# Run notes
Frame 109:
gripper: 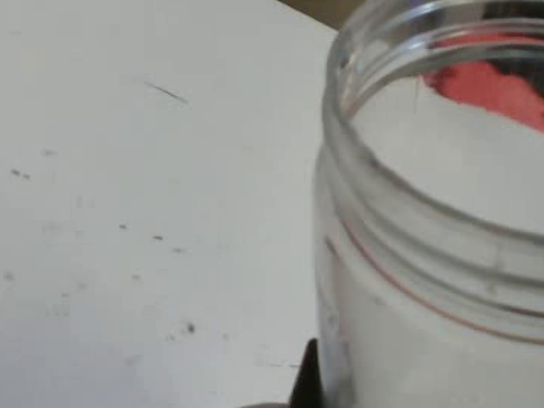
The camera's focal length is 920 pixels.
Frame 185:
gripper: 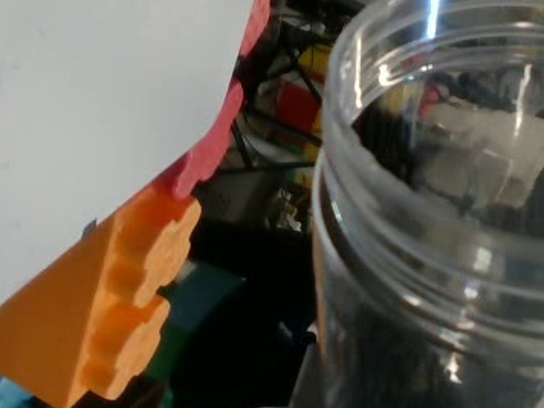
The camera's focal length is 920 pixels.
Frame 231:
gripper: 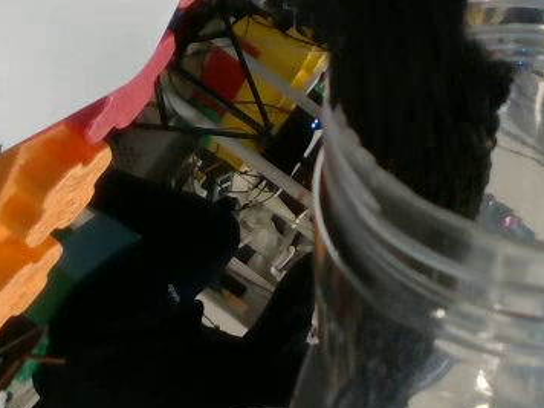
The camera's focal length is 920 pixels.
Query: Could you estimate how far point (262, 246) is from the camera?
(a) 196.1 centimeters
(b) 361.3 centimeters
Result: b
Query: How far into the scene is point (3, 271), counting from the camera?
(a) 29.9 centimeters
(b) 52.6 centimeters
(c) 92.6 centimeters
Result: c
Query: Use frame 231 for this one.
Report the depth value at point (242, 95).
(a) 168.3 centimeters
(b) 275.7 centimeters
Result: b
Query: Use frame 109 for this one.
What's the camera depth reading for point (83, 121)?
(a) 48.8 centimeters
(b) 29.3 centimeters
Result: a
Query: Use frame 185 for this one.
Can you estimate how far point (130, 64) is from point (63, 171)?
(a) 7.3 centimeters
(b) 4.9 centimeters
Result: a
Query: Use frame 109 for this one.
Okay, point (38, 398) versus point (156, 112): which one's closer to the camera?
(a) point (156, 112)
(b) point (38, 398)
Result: b
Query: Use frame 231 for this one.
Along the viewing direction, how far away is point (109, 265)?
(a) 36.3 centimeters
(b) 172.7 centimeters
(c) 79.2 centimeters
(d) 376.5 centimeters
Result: b
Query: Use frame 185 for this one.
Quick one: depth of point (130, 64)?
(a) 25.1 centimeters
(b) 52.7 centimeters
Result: b
